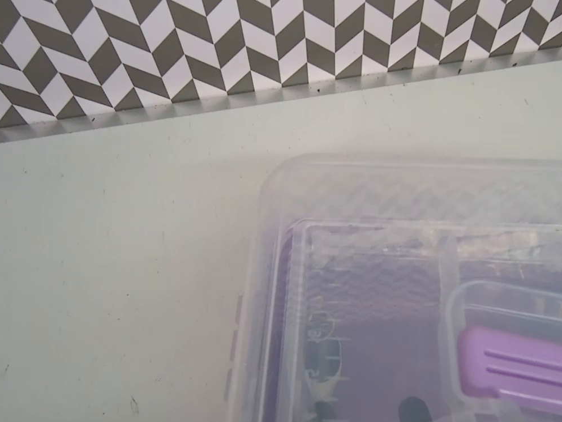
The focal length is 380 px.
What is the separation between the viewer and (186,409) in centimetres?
21.3

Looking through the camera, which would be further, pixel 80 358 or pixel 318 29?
pixel 318 29

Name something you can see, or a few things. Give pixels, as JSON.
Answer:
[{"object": "clear lid", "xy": [446, 261]}]

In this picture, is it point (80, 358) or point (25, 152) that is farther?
point (25, 152)

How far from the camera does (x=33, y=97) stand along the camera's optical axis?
356mm

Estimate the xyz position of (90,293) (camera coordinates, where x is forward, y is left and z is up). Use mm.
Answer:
(261, 128, -54)

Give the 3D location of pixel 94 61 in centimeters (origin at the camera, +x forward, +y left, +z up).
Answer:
(34.0, 15.2, 11.2)

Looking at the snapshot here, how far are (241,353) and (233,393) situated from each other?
2.3cm

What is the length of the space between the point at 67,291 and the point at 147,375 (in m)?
0.086

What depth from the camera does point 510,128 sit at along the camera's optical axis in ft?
1.065

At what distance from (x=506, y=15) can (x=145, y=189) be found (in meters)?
0.341

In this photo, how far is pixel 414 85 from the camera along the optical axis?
360mm

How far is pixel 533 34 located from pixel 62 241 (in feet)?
1.438

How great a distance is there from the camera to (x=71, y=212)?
0.304 meters

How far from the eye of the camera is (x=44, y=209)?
30.7cm

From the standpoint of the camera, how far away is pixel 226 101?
369mm

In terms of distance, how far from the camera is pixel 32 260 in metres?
0.281
